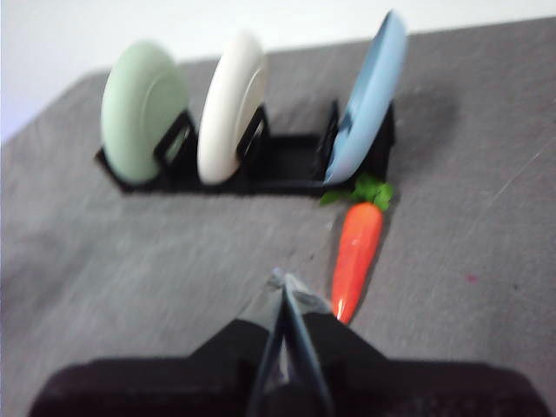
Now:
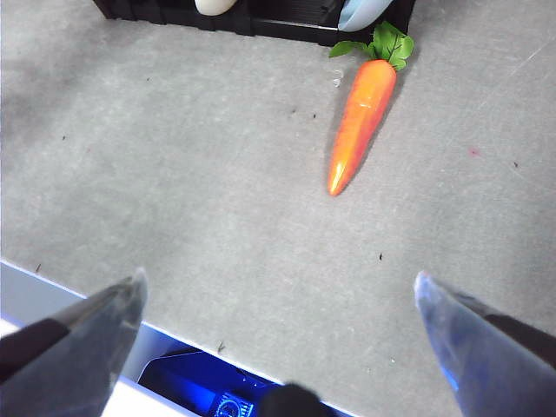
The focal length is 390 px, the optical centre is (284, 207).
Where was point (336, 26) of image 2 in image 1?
[323, 181]
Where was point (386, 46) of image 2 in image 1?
[368, 192]
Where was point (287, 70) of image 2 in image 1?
[284, 220]
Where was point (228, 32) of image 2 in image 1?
[230, 194]
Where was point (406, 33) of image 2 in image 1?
[384, 181]
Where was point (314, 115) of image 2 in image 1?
[312, 256]
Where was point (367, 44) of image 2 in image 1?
[350, 193]
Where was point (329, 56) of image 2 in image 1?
[320, 204]
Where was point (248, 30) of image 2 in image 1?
[247, 191]
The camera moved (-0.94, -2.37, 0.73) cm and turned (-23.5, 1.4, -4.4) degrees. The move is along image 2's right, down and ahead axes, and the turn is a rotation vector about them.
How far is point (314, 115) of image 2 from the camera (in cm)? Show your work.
Same point in image 1: (312, 256)
Lens distortion: small
With the camera's turn undone = (312, 256) rotated by (23.5, -1.4, 4.4) degrees = (305, 95)
Disparity in y = 95 - 115 = -20 px
Pixels from centre = 95 - 207 = -112 px
Depth = (focal length · move down - pixels from centre · move ahead) / disparity = (390 · (-2.37) - (-112) · 0.73) / (-20) = (-924.3 - (-81.76)) / (-20) = -842.54 / (-20) = 42.1 cm
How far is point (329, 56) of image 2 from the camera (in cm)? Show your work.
Same point in image 1: (320, 204)
Lens distortion: small
With the camera's turn undone = (320, 204) rotated by (23.5, -1.4, 4.4) degrees = (320, 37)
Disparity in y = 37 - 56 = -19 px
Pixels from centre = 37 - 207 = -170 px
Depth = (focal length · move down - pixels from centre · move ahead) / disparity = (390 · (-2.37) - (-170) · 0.73) / (-19) = (-924.3 - (-124.1)) / (-19) = -800.2 / (-19) = 42.1 cm
